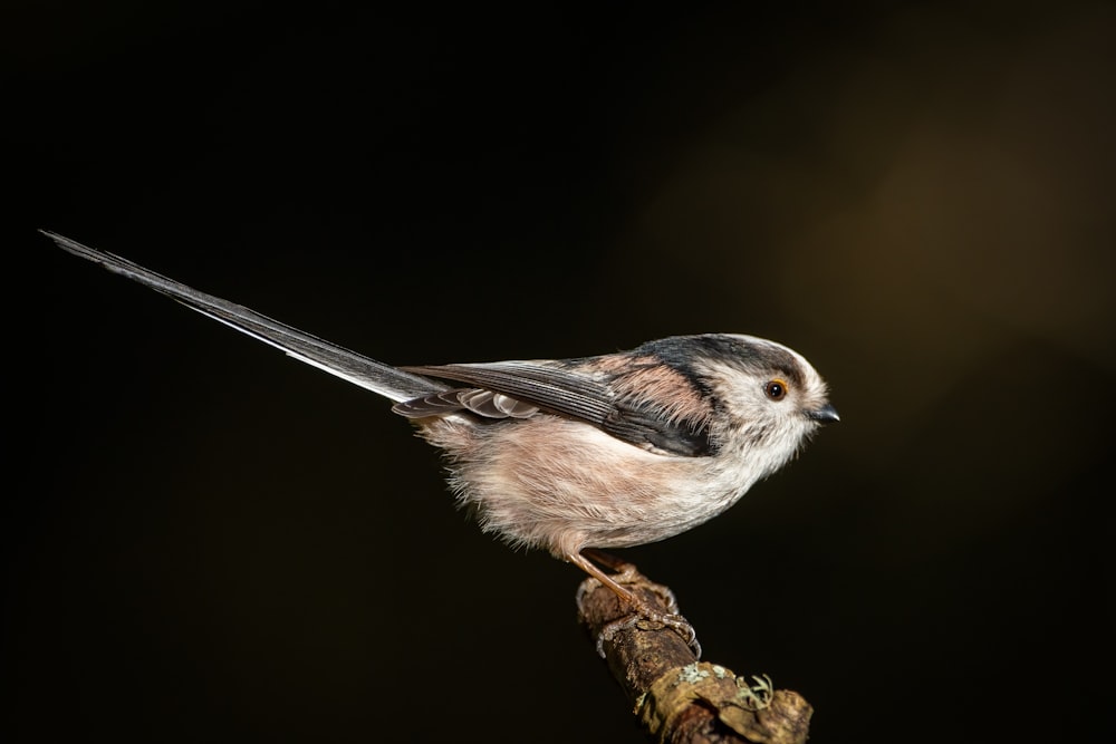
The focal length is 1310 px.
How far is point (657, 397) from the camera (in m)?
0.222
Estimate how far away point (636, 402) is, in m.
0.223
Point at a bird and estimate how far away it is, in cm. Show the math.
Pixel: (576, 431)
Opposite edges: (46, 235), (777, 470)
Size in pixels = √((777 − 46)² + (470 − 235)²) = 768 px
Real size ≈ 13.1 cm
Distance from the camera = focal length × real size / size in pixels = 1310 × 13.1 / 768 = 22.3 cm
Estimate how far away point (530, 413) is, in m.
0.230
